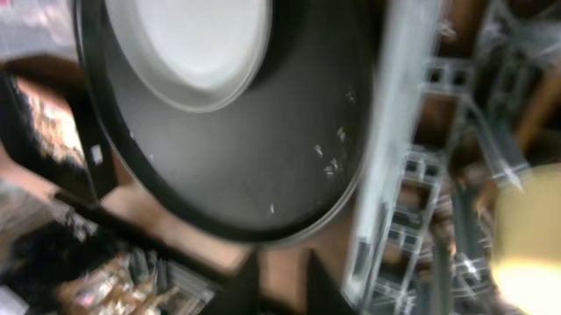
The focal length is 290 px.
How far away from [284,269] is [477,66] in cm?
29.0

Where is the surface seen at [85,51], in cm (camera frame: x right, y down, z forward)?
(-23.4, -12.9, 34.2)

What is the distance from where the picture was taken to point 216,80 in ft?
0.931

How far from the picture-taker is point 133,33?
29.5 centimetres

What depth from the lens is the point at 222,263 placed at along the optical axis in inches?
16.38

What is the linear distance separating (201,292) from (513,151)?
1.416 ft

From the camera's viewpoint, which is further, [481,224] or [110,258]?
[110,258]

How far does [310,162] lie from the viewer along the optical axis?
269mm

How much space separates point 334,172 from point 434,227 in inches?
3.62

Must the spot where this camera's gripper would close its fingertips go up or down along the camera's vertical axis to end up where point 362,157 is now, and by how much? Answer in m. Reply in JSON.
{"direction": "up", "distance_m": 0.034}

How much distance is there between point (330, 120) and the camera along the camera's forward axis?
244 mm

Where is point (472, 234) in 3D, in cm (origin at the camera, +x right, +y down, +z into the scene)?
(12.0, 4.8, 17.4)

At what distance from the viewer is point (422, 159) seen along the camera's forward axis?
0.699 feet

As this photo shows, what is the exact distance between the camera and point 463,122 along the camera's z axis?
18.8 centimetres

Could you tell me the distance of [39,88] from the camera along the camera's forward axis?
0.415 meters

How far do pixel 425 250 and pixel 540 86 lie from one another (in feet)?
0.470

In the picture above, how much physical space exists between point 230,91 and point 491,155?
21.4 centimetres

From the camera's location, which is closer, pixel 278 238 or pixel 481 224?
pixel 481 224

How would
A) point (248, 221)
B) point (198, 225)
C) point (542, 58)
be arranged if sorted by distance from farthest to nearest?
point (198, 225) > point (248, 221) > point (542, 58)

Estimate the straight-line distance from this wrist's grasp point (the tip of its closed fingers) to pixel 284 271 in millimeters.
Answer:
284

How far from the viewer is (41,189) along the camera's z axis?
0.632m

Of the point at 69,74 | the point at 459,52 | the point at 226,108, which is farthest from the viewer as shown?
the point at 69,74

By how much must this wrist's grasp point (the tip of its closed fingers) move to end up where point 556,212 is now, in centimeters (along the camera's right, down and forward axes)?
(12.2, -1.1, 2.8)

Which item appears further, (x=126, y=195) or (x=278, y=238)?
(x=126, y=195)

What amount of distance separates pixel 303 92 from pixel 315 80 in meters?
0.014

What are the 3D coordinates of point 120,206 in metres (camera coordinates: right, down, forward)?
(-0.274, 0.087, 0.492)

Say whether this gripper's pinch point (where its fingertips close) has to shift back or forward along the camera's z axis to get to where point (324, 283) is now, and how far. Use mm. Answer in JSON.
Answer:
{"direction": "back", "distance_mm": 28}
